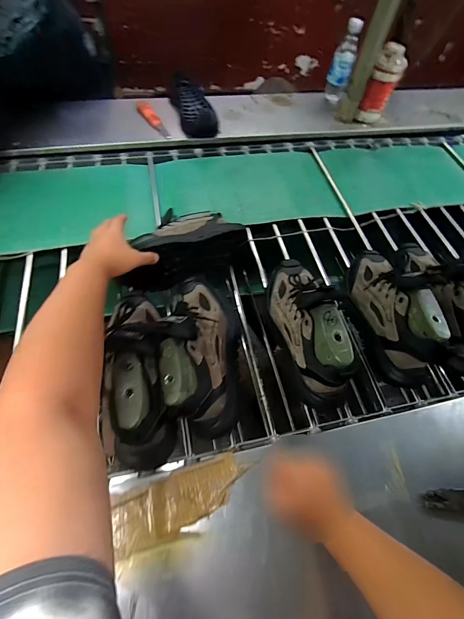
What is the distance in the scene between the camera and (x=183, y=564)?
1.347 ft

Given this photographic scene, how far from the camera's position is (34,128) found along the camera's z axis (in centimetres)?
90.8

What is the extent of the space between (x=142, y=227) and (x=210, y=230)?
27.7cm

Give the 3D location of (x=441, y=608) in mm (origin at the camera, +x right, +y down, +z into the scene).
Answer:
(180, 257, 273)

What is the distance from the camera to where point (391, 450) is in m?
0.512

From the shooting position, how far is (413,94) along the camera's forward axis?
1104mm

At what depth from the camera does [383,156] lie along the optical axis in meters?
1.058

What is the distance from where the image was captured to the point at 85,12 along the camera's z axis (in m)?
1.273

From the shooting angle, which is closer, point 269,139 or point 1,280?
point 1,280

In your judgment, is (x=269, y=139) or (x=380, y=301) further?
(x=269, y=139)

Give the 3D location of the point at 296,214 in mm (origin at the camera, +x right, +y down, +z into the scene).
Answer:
(169, -247, 826)

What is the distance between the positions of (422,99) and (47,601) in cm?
151.9

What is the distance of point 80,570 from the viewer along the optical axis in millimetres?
177

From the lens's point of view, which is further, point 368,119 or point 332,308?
point 368,119

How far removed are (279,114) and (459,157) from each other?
66.2cm

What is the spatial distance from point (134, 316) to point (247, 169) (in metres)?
0.588

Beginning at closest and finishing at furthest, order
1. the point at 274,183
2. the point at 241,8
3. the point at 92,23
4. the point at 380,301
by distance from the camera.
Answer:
1. the point at 380,301
2. the point at 274,183
3. the point at 92,23
4. the point at 241,8

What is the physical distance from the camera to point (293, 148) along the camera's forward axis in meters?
1.011

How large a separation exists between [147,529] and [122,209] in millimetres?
747

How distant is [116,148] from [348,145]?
2.429ft

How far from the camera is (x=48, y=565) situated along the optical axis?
17.2cm

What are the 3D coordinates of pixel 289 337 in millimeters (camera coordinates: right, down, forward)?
(102, 50, 568)

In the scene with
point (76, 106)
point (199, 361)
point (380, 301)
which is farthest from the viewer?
point (76, 106)
